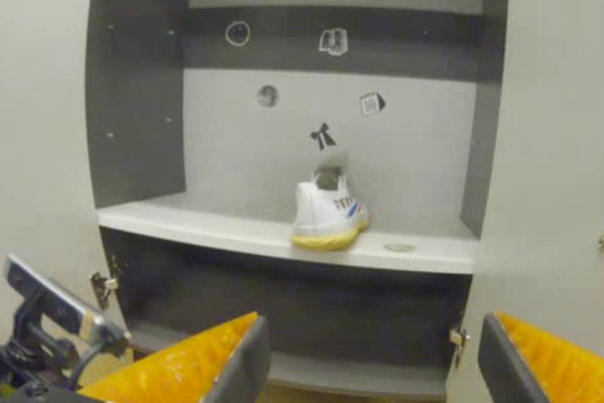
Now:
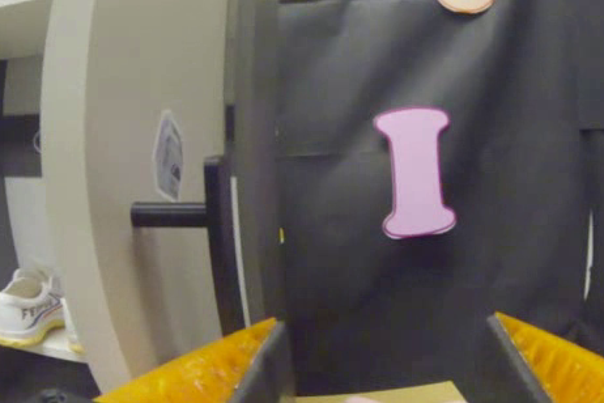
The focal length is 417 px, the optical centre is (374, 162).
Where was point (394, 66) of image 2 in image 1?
hidden
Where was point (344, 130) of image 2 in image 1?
hidden
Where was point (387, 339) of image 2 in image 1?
hidden
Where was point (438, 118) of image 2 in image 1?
out of view
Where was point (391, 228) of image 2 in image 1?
hidden
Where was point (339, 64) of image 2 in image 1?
out of view
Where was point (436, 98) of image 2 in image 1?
out of view
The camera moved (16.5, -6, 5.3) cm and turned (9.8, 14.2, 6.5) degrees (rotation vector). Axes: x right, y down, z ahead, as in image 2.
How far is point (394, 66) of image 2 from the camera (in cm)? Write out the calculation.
In image 1: hidden, so can't triangulate
Depth ≈ 92.3 cm
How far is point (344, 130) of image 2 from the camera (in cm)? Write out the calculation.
In image 1: hidden, so can't triangulate
Depth ≈ 91.8 cm
